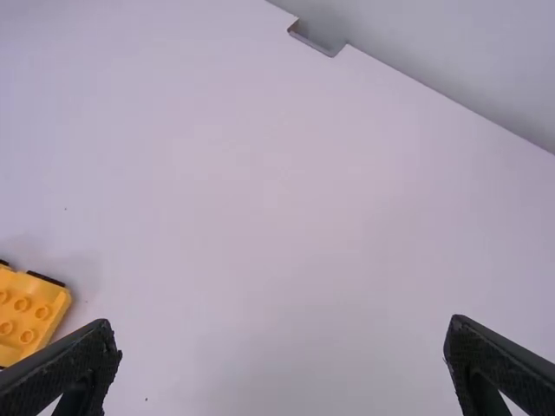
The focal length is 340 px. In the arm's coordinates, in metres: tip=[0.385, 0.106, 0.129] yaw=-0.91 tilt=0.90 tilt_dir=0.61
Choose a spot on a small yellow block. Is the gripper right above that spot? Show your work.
Small yellow block: at (35, 303)
Spot straight below the gripper: (266, 360)
Gap right in the image ≈ -0.160 m
Gap up in the image ≈ 0.034 m
Image right, in the arm's axes = (cos(yaw), sin(yaw)) = (cos(-0.91), sin(-0.91)) = (0.614, -0.790)
Image up, in the arm's axes = (-sin(yaw), cos(yaw)) = (0.790, 0.614)
Move = gap right × image right + gap up × image up = -0.160 × (0.614, -0.790) + 0.034 × (0.790, 0.614) = (-0.071, 0.147) m
Goal = tip + move = (0.385, 0.106) + (-0.071, 0.147) = (0.314, 0.253) m
Distance to move = √((-0.071)² + 0.147²) = 0.163 m
Lined up (within 0.02 m)? 0.163 ≥ 0.02, so no
